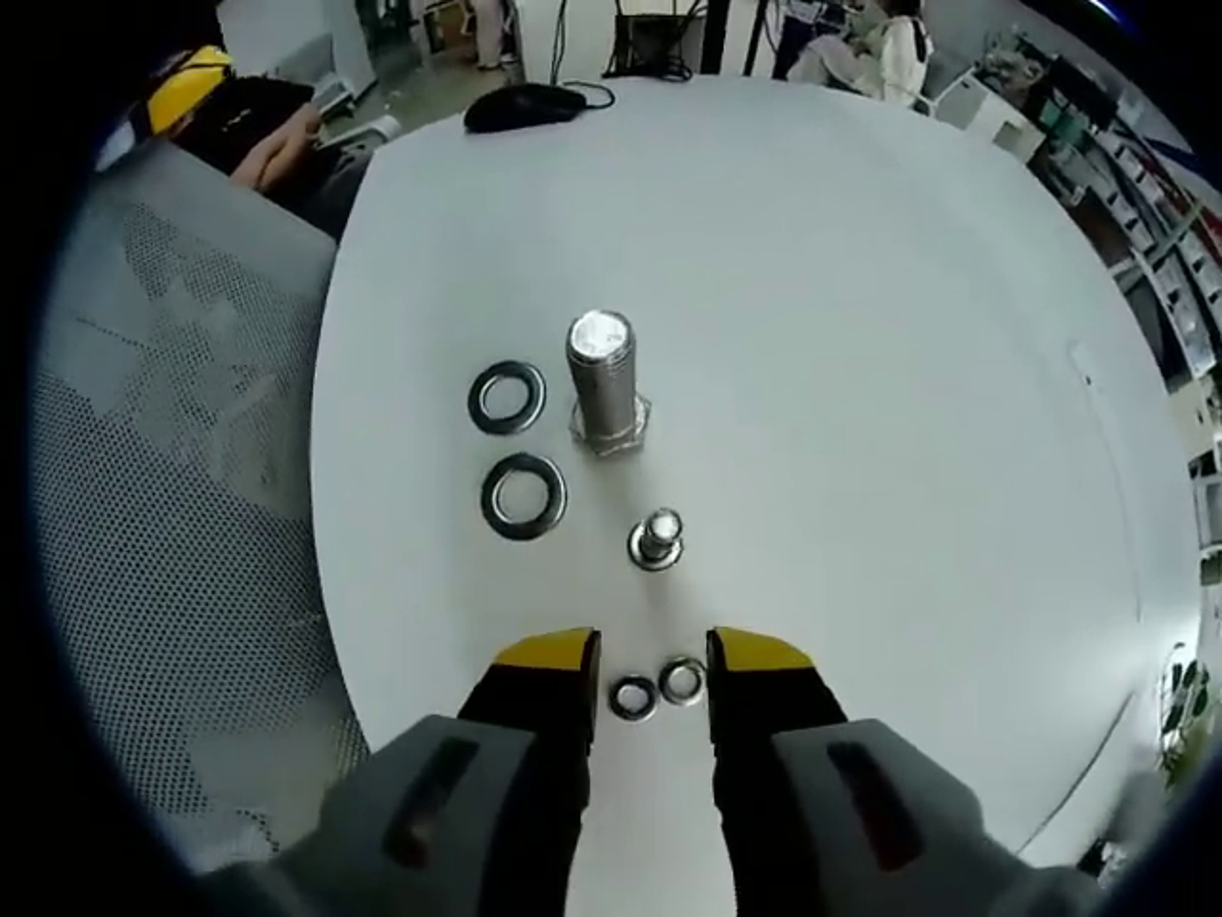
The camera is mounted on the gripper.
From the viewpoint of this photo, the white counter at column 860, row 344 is 185 mm away.
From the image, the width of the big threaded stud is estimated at 18 mm.
